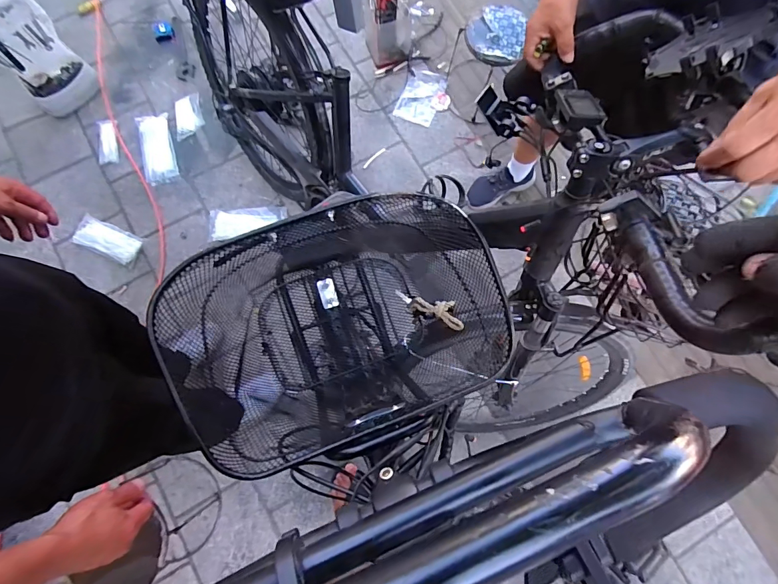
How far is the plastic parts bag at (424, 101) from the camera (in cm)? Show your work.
Opposite edges: (435, 73), (415, 124)
Actual size ≈ 21.2 cm
Size in pixels = √((435 − 415)² + (124 − 73)²) = 55 px
Focal length ≈ 410 px
Distance from the camera = focal length × actual size ÷ size in pixels = 410 × 21.2 ÷ 55 = 158.0 cm
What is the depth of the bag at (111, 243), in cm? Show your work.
Opposite edges: (78, 226), (138, 254)
Actual size ≈ 23.3 cm
Size in pixels = √((138 − 78)² + (254 − 226)²) = 66 px
Distance from the camera = focal length × actual size ÷ size in pixels = 410 × 23.3 ÷ 66 = 144.7 cm
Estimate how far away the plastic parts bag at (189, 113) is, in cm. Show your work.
Opposite edges: (196, 92), (177, 141)
Actual size ≈ 19.7 cm
Size in pixels = √((196 − 177)² + (141 − 92)²) = 53 px
Distance from the camera = focal length × actual size ÷ size in pixels = 410 × 19.7 ÷ 53 = 152.4 cm
